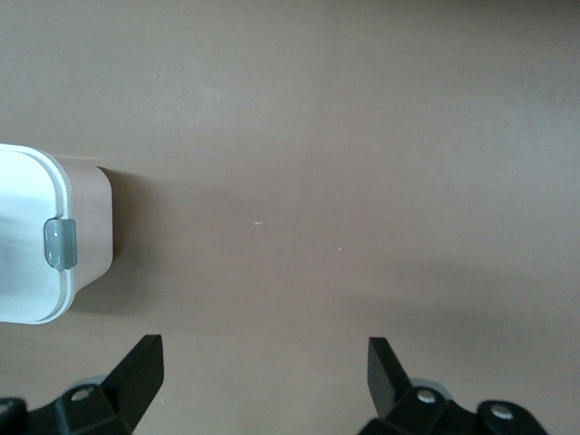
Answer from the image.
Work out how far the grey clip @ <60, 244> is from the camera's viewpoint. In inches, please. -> about 17.3 inches
